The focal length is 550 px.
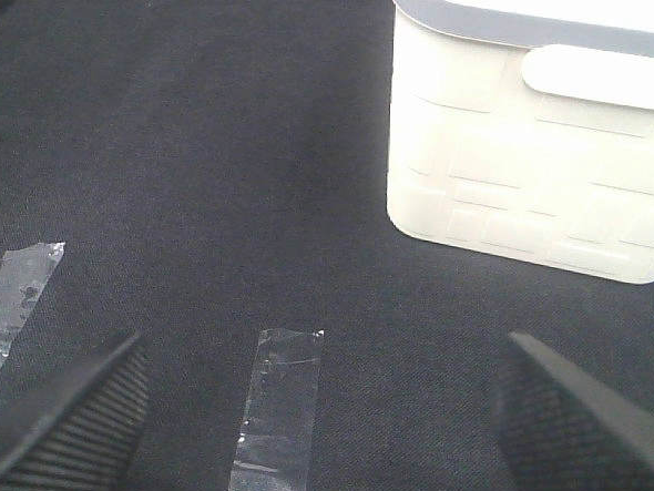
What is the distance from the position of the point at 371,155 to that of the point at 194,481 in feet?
0.967

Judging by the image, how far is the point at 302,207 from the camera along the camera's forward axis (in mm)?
451

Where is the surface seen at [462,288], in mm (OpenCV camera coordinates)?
(98, 31, 404)

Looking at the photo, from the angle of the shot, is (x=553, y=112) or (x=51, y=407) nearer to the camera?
(x=51, y=407)

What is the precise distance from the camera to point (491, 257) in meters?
0.421

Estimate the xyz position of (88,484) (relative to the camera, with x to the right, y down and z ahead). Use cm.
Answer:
(-4.0, 4.0, 9.5)

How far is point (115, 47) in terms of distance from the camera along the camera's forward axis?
23.13 inches

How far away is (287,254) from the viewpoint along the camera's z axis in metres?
0.422

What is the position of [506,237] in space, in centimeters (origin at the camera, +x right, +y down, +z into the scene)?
(12.6, -0.6, 39.3)

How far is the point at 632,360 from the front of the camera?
371 millimetres

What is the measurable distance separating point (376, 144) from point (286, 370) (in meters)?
0.230

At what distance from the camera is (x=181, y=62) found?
1.876 feet

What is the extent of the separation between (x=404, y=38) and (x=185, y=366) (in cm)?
24.3

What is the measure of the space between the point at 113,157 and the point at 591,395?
466mm

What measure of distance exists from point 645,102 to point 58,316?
0.378 m

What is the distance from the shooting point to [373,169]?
48.0 centimetres

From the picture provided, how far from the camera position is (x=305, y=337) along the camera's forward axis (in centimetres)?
37.9

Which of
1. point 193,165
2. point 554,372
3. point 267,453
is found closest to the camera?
point 554,372

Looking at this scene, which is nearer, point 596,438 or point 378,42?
point 596,438

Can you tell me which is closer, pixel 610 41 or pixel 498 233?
pixel 610 41

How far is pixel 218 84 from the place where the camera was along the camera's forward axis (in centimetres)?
54.9

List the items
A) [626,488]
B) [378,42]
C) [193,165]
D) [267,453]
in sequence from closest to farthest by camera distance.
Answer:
[626,488], [267,453], [193,165], [378,42]

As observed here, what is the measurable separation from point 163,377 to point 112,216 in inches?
5.94
